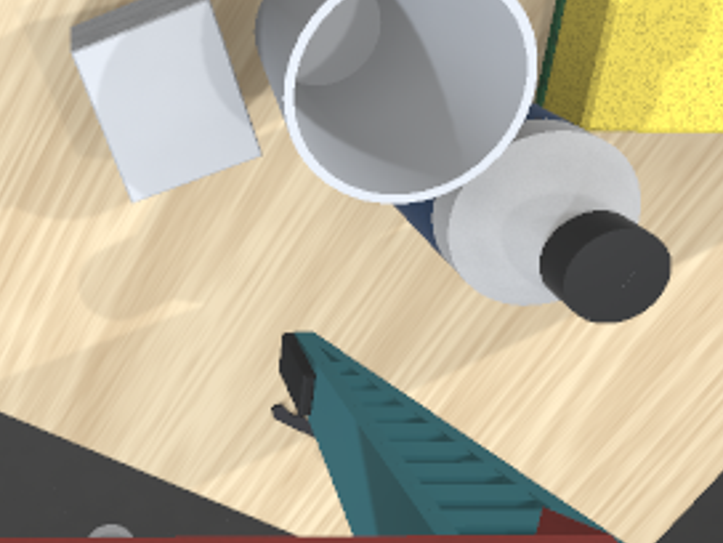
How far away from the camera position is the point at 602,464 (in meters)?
0.492

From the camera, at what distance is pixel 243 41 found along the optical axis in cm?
33.6

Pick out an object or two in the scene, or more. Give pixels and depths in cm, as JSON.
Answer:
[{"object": "box", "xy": [163, 91], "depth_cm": 28.7}, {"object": "cup", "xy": [397, 73], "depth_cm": 33.4}, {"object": "bottle", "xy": [551, 224], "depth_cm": 28.1}]

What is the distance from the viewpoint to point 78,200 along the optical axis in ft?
1.128

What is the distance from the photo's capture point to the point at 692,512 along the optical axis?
1.948 m

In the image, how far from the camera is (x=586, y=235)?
270mm
